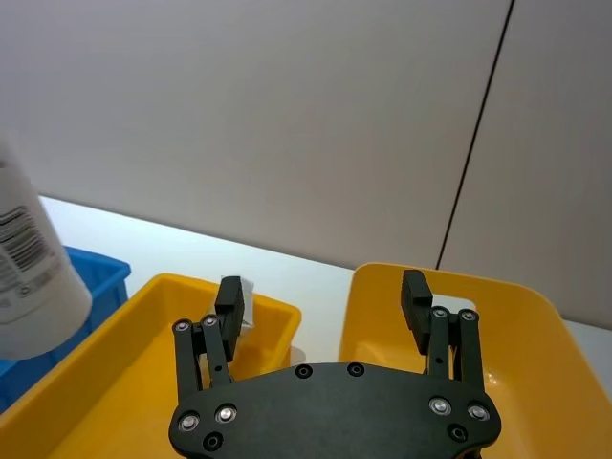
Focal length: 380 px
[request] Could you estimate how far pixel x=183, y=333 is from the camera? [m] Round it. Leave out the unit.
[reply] 0.15
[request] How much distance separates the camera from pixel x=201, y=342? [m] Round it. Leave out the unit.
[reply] 0.15
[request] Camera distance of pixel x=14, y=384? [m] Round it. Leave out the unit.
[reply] 0.33
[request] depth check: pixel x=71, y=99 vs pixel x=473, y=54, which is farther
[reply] pixel x=71, y=99
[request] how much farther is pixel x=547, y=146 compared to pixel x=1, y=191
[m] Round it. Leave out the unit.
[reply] 0.29
